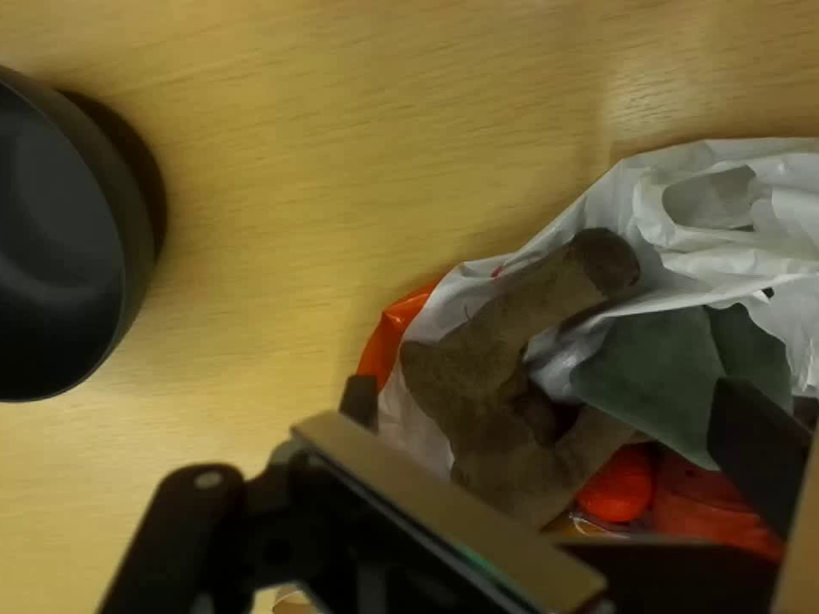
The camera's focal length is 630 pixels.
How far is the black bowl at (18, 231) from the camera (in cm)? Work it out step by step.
True size ~ 16.8 cm
Opposite edges: (17, 73), (17, 400)
Size in the image = 400 - 73 = 327 px
Distance = focal length * true size / size in the image = 630 * 16.8 / 327 = 32.4 cm
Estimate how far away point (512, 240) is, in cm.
31.6
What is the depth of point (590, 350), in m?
0.29
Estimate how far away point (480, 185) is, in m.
0.31
